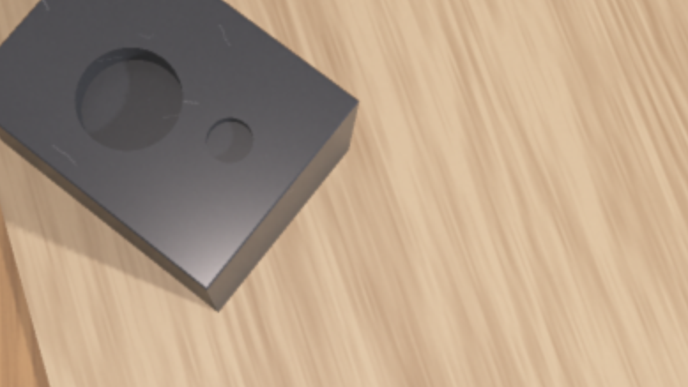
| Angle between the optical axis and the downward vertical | 13 degrees |
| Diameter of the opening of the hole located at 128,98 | 0.03 meters |
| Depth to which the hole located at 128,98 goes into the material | 0.01 meters |
